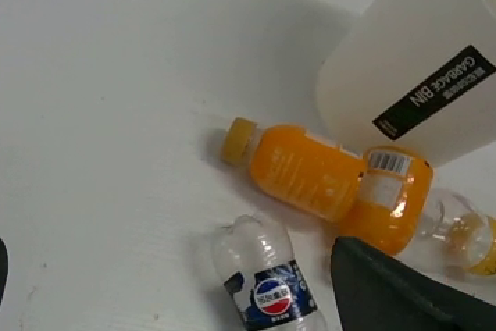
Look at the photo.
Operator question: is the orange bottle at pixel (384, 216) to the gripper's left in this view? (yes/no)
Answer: no
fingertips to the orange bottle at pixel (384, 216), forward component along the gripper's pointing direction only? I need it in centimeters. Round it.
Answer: 18 cm
